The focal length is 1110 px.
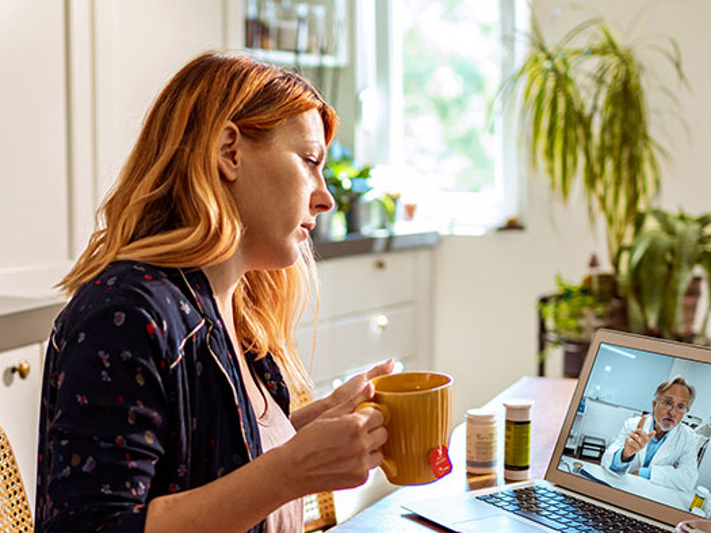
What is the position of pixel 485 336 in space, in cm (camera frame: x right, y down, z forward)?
(53, 29, 453)

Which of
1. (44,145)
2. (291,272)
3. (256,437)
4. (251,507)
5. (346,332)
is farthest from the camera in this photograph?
(346,332)

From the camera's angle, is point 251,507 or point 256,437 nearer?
point 251,507

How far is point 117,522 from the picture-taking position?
1.02m

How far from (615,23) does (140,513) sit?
359 centimetres

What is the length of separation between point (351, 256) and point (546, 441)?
2244 millimetres

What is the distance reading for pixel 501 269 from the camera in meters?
4.47

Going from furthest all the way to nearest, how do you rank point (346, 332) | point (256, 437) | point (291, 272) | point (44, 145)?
point (346, 332) → point (44, 145) → point (291, 272) → point (256, 437)

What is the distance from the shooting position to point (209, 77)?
131 cm

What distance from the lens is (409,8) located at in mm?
4661

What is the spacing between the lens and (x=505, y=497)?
55.6 inches

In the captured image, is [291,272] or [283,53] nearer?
[291,272]

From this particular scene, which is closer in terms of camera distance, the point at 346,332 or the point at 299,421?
the point at 299,421

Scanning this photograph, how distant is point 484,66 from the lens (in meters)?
4.56

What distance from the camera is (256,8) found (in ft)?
13.8

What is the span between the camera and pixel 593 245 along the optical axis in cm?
430

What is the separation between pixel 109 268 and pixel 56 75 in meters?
1.81

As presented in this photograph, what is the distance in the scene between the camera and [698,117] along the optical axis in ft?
13.6

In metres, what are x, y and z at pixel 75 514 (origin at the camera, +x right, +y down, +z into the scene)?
(-0.26, 0.23, 1.03)

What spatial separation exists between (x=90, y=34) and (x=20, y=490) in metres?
1.81

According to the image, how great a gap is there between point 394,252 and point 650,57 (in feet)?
3.96

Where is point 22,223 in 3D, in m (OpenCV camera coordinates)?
(-0.83, -0.11, 2.80)

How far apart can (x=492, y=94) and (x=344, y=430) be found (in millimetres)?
3636
